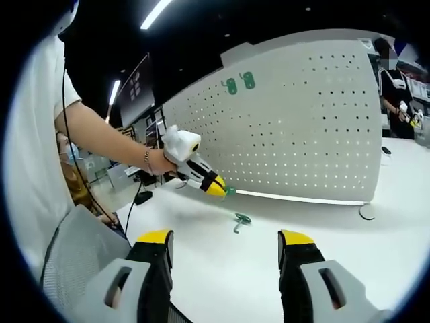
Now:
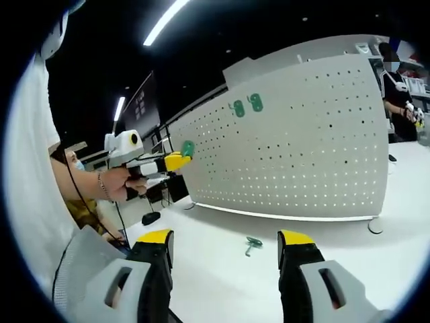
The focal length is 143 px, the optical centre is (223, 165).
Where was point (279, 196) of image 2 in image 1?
[269, 174]
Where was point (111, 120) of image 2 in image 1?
[106, 104]
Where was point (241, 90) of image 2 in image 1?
[234, 68]
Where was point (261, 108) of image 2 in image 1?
[253, 86]
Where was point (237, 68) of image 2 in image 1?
[235, 52]
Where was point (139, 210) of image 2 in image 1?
[131, 191]
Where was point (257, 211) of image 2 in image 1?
[247, 189]
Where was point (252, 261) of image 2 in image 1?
[242, 239]
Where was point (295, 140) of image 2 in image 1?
[287, 118]
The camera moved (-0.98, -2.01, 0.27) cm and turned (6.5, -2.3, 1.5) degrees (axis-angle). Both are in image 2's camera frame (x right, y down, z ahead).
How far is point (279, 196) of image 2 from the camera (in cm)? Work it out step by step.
In image 1: (269, 174)
Lens distortion: too large to triangulate
Depth by eye ≈ 34.7 cm
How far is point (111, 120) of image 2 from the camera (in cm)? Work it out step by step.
In image 1: (106, 104)
Lens distortion: too large to triangulate
Depth by eye ≈ 303.1 cm
